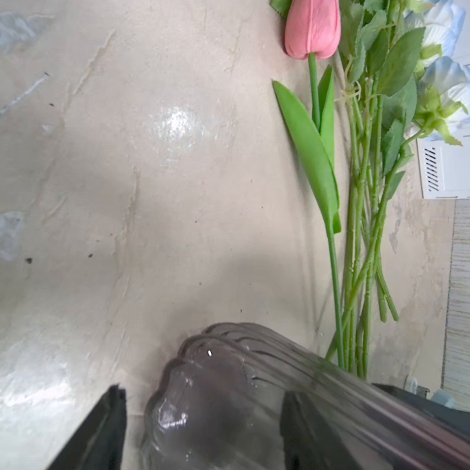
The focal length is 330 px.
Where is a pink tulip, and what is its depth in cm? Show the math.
Pixel: (314, 26)
Endpoints: (287, 19), (340, 19)
Apparent size = 340 - 287 = 53 px
Real size ~ 3.4 cm
Distance from the camera = focal length * real size / apparent size = 330 * 3.4 / 53 = 21.2 cm
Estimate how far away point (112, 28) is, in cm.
14.4
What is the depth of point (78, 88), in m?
0.14
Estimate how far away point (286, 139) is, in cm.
23.5
